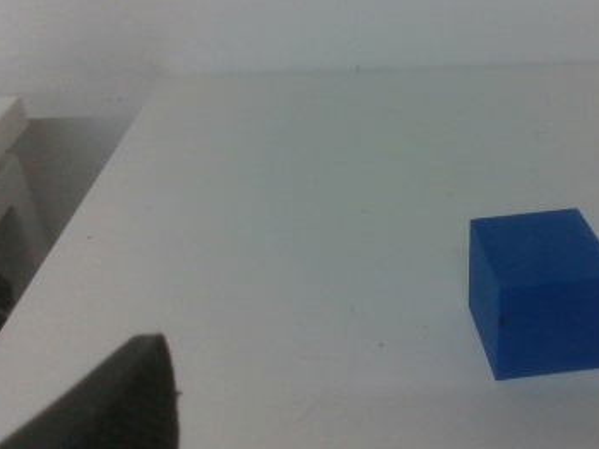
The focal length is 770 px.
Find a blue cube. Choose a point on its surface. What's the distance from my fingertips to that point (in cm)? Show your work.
Where the fingertips would meet: at (407, 371), depth ~ 11.9 cm
Blue cube: at (543, 273), depth ~ 31.0 cm
Ahead = object depth - fingertip depth = 31.0 - 11.9 = 19.1 cm
Right of the fingertips ~ 6.0 cm
Down from the fingertips ~ 0.7 cm
Distance = sqrt(ahead**2 + right**2 + down**2) = sqrt(19.1**2 + 6.0**2 + 0.7**2) = 20.0 cm
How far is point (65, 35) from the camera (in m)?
0.64
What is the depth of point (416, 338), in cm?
36.0
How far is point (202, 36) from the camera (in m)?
0.64
